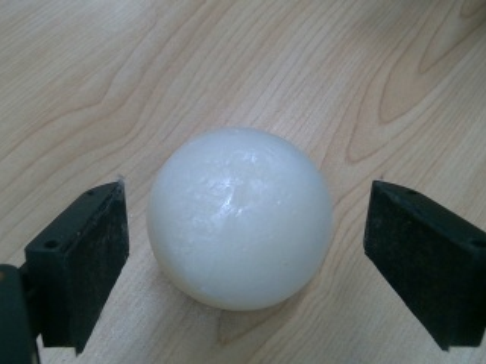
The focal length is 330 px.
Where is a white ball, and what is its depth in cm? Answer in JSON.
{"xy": [240, 205], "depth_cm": 10.8}
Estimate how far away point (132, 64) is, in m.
0.177
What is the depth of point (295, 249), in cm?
10.5
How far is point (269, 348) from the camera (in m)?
0.127
